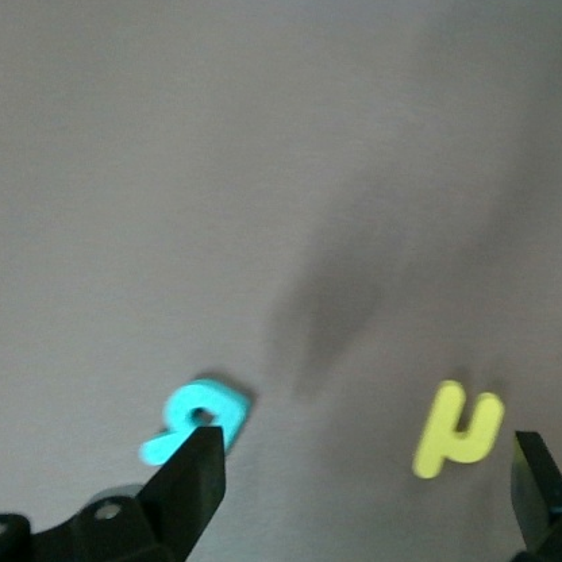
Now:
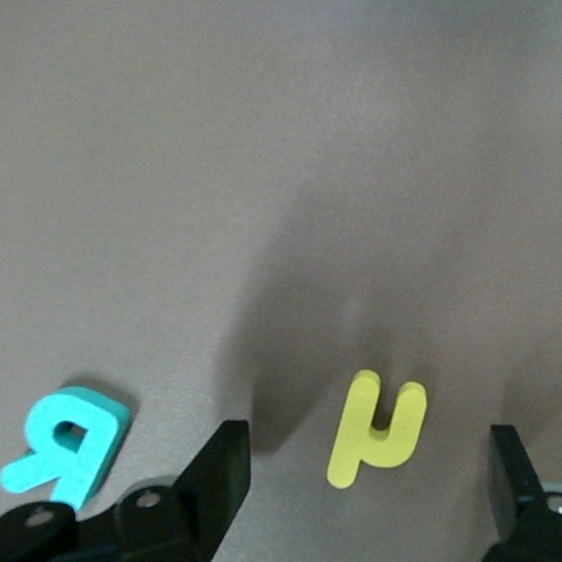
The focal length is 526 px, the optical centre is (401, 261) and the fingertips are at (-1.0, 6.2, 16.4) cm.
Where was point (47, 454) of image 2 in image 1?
[182, 434]
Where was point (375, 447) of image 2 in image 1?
[455, 445]
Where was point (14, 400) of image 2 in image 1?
[153, 388]
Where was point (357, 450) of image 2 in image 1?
[440, 447]
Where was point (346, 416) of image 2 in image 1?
[431, 418]
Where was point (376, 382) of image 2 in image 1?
[458, 391]
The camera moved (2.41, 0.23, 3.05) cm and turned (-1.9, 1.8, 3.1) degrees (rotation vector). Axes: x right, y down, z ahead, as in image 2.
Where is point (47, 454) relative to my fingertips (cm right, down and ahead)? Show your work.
Match in image 1: (182, 434)
Lens distortion: small
Corrected for the turn = (182, 434) rotated by (1.9, -1.8, -3.1) degrees = (174, 429)
Disparity in x = 174 − 47 = 127 px
Pixels from centre = 174 − 401 = -227 px
Depth = (focal length × move right − pixels from centre × move ahead) / disparity = (526 × 2.41 − (-227) × 3.05) / 127 = (1267.66 − (-692.35)) / 127 = 1960.01 / 127 = 15.4 cm
Right of the camera = (x − centre x) × depth / focal length = (47 − 401) × 15.4 / 526 = -10.4 cm
Down from the camera = (y − centre y) × depth / focal length = (454 − 261) × 15.4 / 526 = 5.7 cm
Offset = (right, down, depth) − fingertips = (-10.4, 5.7, 15.4) − (-1.0, 6.2, 16.4) = (-9.4, -0.5, -1.0) cm
Would closing now pinch that exact spot? no
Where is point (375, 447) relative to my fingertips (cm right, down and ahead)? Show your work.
Match in image 1: (455, 445)
Lens distortion: small
Corrected for the turn = (455, 445) rotated by (1.9, -1.8, -3.1) degrees = (447, 422)
Disparity in x = 447 − 375 = 72 px
Pixels from centre = 447 − 401 = 46 px
Depth = (focal length × move right − pixels from centre × move ahead) / disparity = (526 × 2.41 − 46 × 3.05) / 72 = (1267.66 − 140.3) / 72 = 1127.36 / 72 = 15.7 cm
Right of the camera = (x − centre x) × depth / focal length = (375 − 401) × 15.7 / 526 = -0.8 cm
Down from the camera = (y − centre y) × depth / focal length = (447 − 261) × 15.7 / 526 = 5.6 cm
Offset = (right, down, depth) − fingertips = (-0.8, 5.6, 15.7) − (-1.0, 6.2, 16.4) = (0.2, -0.6, -0.7) cm
Would closing now pinch that exact spot? yes
